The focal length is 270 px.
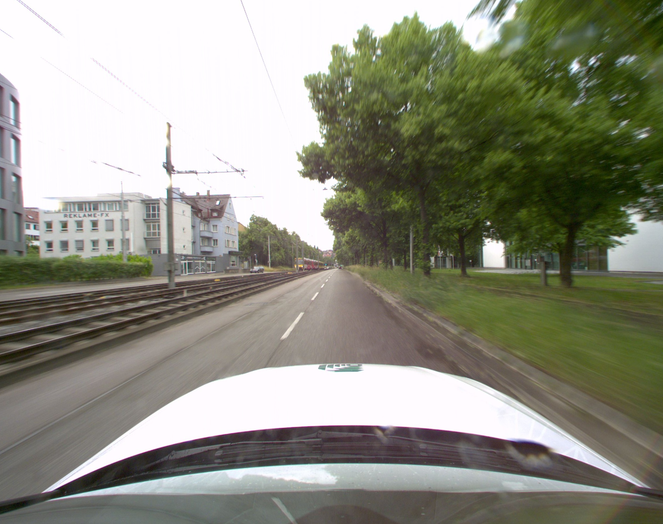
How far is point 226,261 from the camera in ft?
195

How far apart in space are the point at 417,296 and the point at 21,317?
10.7 m

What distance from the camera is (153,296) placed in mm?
12367

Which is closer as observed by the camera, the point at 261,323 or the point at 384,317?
the point at 261,323

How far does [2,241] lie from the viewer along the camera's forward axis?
23.7 meters

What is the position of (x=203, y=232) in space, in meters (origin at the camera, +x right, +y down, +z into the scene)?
(-25.60, -5.80, 54.71)

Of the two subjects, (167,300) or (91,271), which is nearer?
(167,300)

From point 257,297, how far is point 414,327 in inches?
314

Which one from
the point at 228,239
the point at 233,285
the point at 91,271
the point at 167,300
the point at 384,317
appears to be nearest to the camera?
the point at 384,317

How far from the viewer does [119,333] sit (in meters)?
5.56

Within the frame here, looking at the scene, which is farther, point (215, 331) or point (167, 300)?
point (167, 300)

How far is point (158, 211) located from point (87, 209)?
9504 mm

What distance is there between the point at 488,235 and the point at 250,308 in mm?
20754

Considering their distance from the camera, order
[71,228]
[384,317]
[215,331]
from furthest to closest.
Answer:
1. [71,228]
2. [384,317]
3. [215,331]

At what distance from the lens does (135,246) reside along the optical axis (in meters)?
43.3

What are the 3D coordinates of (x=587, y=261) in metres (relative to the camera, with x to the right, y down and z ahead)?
(32.80, -0.04, 33.76)

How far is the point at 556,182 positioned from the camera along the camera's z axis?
11040 mm

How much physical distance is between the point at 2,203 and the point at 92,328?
93.8ft

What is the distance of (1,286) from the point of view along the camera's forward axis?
717 inches

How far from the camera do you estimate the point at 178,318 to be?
7274mm

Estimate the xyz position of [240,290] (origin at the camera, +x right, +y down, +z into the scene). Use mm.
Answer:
(-5554, 1708, 16722)

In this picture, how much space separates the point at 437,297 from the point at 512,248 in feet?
81.6

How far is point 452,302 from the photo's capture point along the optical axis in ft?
20.4
